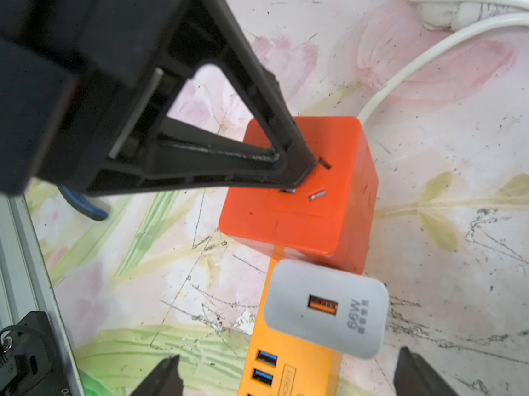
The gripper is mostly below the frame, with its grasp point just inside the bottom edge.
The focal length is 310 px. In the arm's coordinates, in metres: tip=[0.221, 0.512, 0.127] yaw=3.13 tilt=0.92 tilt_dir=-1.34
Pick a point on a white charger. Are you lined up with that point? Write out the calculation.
White charger: pixel (328, 307)
Where the gripper would land, going straight down: (332, 363)
Offset right in the picture ≈ 0.008 m
Offset up in the picture ≈ 0.021 m
Picture right, in the arm's axes = (cos(yaw), sin(yaw)) = (cos(3.13), sin(3.13)) = (-1.000, 0.012)
Picture up, in the arm's axes = (-sin(yaw), cos(yaw)) = (-0.012, -1.000)
Move = offset right × picture right + offset up × picture up = 0.008 × (-1.000, 0.012) + 0.021 × (-0.012, -1.000) = (-0.008, -0.021) m
New position = tip + move = (0.221, 0.512) + (-0.008, -0.021) = (0.213, 0.491) m
Length of the move = √((-0.008)² + (-0.021)²) = 0.022 m
Lined up (within 0.02 m)? 0.022 ≥ 0.02, so no
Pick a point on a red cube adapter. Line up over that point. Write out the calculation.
Red cube adapter: pixel (302, 210)
Where the gripper would land, going straight down: (332, 363)
Offset right in the picture ≈ -0.002 m
Offset up in the picture ≈ 0.061 m
Picture right, in the arm's axes = (cos(yaw), sin(yaw)) = (cos(3.13), sin(3.13)) = (-1.000, 0.012)
Picture up, in the arm's axes = (-sin(yaw), cos(yaw)) = (-0.012, -1.000)
Move = offset right × picture right + offset up × picture up = -0.002 × (-1.000, 0.012) + 0.061 × (-0.012, -1.000) = (0.001, -0.061) m
New position = tip + move = (0.221, 0.512) + (0.001, -0.061) = (0.222, 0.451) m
Length of the move = √(0.001² + (-0.061)²) = 0.061 m
Lined up to begin with (within 0.02 m)? 0.061 ≥ 0.02, so no
